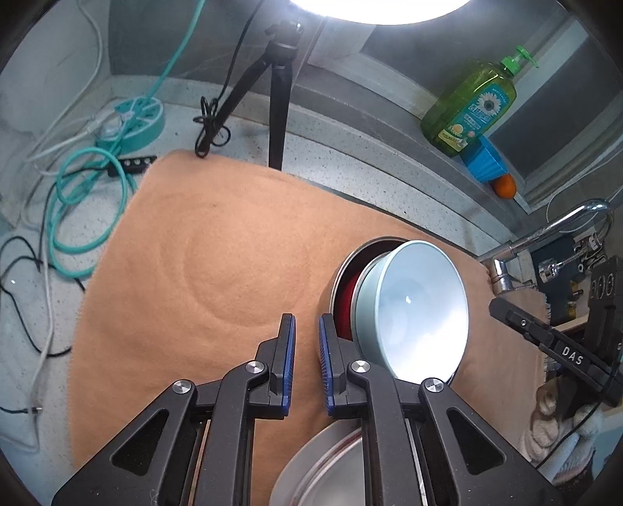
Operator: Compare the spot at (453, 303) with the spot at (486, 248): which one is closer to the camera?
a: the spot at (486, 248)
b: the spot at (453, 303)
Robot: b
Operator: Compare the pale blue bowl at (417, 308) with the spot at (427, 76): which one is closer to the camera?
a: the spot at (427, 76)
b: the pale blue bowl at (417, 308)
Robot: b
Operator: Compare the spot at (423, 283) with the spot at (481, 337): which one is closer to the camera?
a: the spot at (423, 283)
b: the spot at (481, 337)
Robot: a
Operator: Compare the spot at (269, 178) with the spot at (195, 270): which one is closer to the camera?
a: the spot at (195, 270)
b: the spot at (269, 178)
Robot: a
